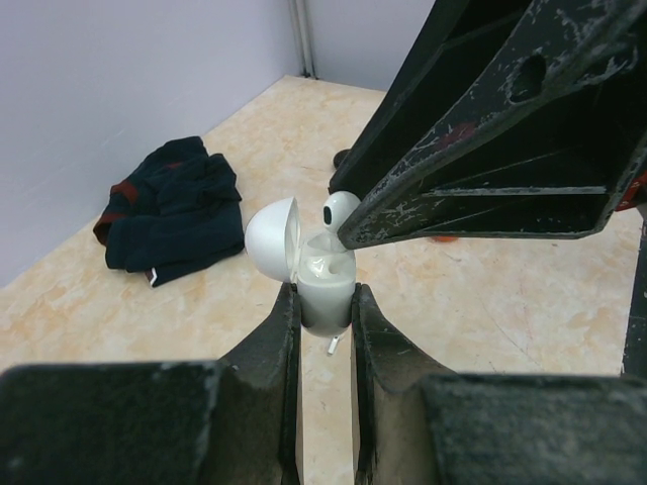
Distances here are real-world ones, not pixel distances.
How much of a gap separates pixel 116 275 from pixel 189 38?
0.412m

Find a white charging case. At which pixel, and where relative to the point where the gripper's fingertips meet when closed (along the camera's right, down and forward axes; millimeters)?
[326,288], offset (-2, -5, -23)

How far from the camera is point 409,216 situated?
123 millimetres

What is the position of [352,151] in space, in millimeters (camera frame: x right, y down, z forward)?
(8, -31, 134)

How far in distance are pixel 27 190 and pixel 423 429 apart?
656 mm

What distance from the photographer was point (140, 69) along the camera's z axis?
605 mm

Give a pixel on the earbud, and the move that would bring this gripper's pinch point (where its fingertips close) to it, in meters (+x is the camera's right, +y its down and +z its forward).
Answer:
[339,209], offset (0.003, -0.031, -0.013)

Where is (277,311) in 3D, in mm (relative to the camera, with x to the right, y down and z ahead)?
(-14, 19, 110)

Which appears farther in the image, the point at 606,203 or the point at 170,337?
the point at 170,337

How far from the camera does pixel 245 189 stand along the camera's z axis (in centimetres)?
62.3

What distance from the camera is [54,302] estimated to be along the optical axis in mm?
507

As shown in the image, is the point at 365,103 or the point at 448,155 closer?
the point at 448,155

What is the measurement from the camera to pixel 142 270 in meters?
0.502

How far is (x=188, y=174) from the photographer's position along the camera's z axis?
1.807 ft

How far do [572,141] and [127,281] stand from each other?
53.5 centimetres

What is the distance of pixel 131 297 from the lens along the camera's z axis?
497 mm

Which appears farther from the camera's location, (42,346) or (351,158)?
(42,346)

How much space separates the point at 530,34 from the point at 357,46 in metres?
0.850

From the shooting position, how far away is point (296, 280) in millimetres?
133
